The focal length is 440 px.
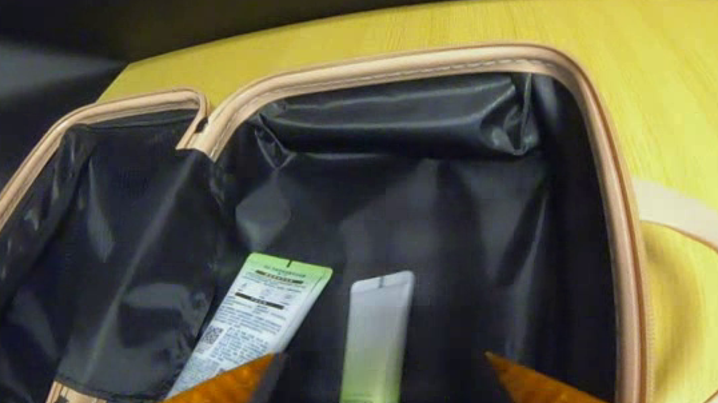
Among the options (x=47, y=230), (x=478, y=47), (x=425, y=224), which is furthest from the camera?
(x=47, y=230)

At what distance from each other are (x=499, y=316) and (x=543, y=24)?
29.9cm

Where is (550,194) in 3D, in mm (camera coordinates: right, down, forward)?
(107, -4, 222)

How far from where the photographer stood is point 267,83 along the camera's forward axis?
27.1 centimetres

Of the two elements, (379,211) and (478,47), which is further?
(379,211)

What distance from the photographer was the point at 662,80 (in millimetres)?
259

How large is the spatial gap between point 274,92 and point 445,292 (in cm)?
18.1

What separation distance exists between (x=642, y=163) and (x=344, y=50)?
0.282 m

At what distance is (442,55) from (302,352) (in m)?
0.200

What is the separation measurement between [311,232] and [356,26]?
261mm

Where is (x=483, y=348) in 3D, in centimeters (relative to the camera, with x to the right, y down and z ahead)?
(6.0, 8.2, 19.1)

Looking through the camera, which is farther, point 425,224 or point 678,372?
point 425,224

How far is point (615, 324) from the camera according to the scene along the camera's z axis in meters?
0.127

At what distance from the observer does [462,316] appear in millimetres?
205

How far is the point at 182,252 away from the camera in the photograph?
0.229m

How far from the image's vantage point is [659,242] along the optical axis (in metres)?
0.190

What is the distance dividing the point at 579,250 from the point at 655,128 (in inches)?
5.68

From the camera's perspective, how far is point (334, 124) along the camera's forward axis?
274 mm

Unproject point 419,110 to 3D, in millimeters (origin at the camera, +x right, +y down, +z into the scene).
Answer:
(36, -62, 249)

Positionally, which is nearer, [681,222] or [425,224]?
[681,222]

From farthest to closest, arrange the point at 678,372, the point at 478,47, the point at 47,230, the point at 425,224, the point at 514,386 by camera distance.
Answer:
the point at 47,230 → the point at 425,224 → the point at 478,47 → the point at 678,372 → the point at 514,386

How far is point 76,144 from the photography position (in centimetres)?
32.1

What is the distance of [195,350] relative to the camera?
0.215 metres
